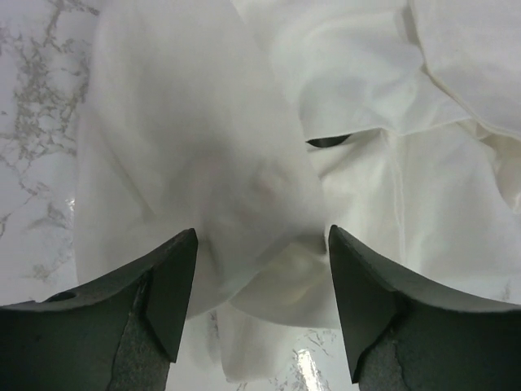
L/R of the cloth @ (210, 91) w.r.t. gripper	left
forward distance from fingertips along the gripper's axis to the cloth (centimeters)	5.9
